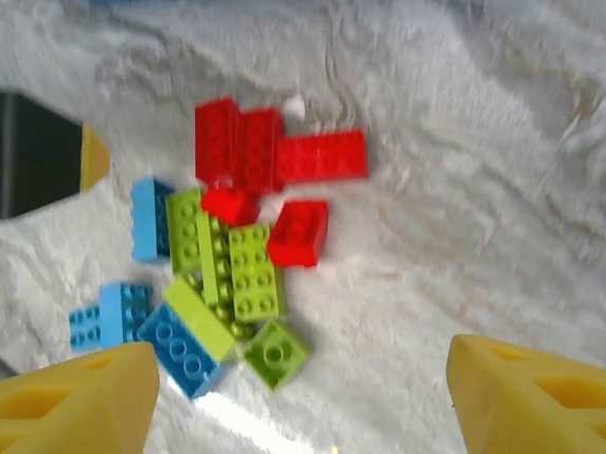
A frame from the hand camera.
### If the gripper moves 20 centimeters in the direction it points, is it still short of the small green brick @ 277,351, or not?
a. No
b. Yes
a. No

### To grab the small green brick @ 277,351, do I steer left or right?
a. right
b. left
b. left

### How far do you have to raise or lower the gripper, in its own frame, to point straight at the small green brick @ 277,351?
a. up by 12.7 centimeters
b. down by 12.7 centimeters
b. down by 12.7 centimeters

